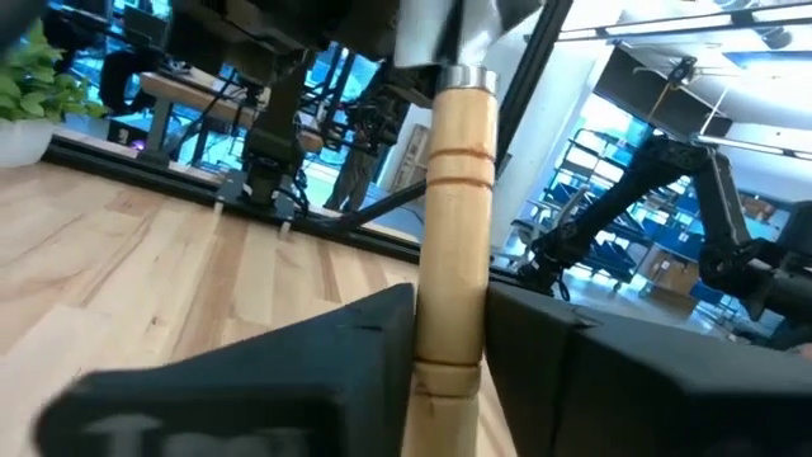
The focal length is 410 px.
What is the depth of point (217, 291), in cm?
44.9
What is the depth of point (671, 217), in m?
4.711
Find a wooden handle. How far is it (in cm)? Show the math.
Location: (454, 253)
Opposite edges: (420, 270), (487, 276)
Apparent span = √((487 − 420)² + (276 − 270)²) = 67 px
Physical span ≈ 1.6 cm
Distance = focal length × physical span ÷ apparent span = 410 × 1.6 ÷ 67 = 9.8 cm
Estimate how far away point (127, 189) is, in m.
0.594
